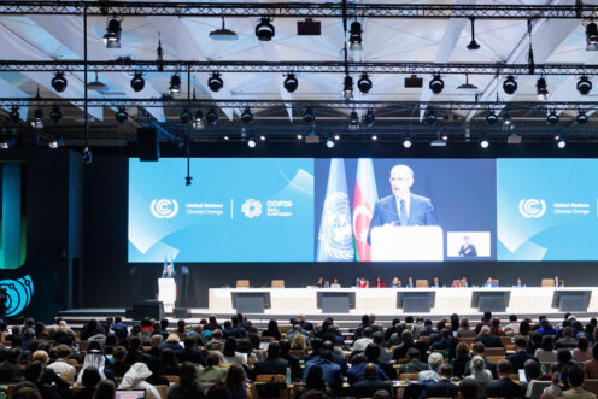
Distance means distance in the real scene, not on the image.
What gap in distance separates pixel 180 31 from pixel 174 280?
8873 mm

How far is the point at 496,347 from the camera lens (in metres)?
12.3

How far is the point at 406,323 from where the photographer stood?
14826 millimetres

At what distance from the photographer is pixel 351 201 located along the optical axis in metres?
23.9

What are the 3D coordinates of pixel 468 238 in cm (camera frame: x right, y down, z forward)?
(479, 109, 2365)

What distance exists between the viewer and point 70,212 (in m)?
25.0

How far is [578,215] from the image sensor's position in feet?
77.5

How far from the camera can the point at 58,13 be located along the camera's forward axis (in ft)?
43.3

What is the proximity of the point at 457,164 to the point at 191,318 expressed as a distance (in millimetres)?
8460

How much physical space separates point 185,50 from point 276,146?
814cm

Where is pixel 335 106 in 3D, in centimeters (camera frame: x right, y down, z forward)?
(94, -229, 2125)

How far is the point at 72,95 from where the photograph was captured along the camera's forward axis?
21.7 metres

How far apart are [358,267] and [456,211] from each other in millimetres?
3274

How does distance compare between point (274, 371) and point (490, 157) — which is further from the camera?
point (490, 157)

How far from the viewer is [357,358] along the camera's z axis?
1059 cm

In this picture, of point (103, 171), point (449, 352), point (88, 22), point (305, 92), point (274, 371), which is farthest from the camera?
point (103, 171)

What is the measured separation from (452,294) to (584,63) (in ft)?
25.0

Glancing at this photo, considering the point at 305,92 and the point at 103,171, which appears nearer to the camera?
the point at 305,92

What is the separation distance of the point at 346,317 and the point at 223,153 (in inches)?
264

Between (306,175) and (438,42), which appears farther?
(306,175)

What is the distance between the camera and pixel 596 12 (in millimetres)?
12497

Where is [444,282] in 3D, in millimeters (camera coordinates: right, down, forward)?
(4229, 2418, 24326)

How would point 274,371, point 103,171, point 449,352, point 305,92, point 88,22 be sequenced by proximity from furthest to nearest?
point 103,171 > point 305,92 > point 88,22 > point 449,352 > point 274,371
